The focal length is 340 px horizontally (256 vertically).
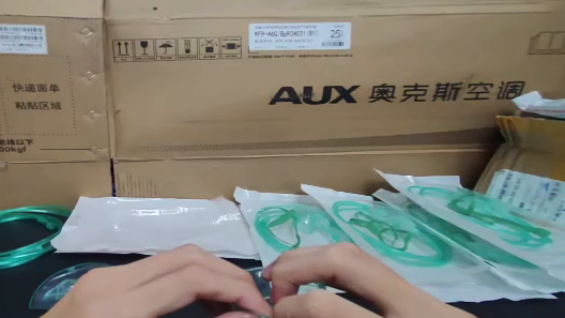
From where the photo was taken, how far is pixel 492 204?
58.4 cm

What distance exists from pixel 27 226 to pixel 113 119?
0.238m

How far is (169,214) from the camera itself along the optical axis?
487 millimetres

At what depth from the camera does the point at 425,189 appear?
622 mm

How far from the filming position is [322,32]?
1.641 feet

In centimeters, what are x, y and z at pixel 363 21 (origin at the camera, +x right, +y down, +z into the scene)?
(10.4, -25.3, 51.2)

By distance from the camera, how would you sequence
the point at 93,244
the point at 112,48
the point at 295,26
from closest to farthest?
the point at 93,244 < the point at 112,48 < the point at 295,26

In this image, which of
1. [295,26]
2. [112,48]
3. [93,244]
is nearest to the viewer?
[93,244]

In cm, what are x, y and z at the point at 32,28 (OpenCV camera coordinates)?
(-32.3, -23.0, 36.5)

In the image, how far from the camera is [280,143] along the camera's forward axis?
1.778 ft

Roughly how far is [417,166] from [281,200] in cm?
23.9

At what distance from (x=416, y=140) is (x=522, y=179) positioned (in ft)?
0.476

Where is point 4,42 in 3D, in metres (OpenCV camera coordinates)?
(-0.362, -0.206, 0.357)

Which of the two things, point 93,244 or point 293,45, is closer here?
point 93,244

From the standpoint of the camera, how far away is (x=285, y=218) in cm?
51.8

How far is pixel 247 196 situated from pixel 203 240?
15.0 cm

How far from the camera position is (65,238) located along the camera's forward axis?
0.364 meters

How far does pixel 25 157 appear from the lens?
425 mm

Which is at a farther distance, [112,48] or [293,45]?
[293,45]

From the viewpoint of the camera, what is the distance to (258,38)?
18.55 inches

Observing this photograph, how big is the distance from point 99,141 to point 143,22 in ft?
0.768

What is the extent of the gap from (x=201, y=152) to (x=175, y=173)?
0.208 feet
